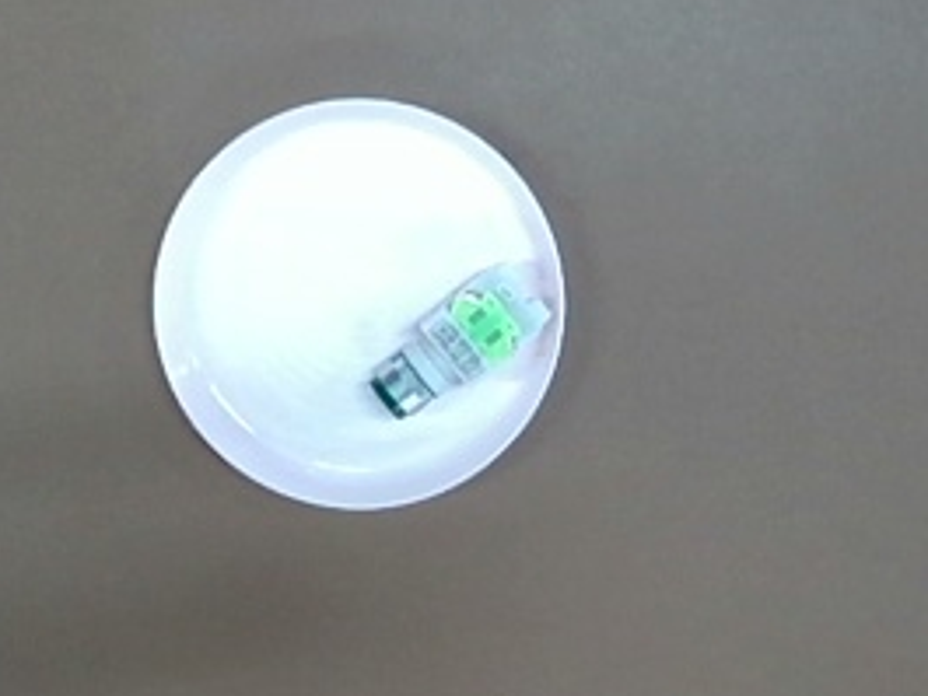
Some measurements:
Q1. Does moving the pink plate at 292,313 to the image centre require increasing its x-coordinate?
A1. Yes.

Q2. Between the pink plate at 292,313 and the image centre, which has the larger pixel x-coordinate, the centre or the object?
A2. The centre.

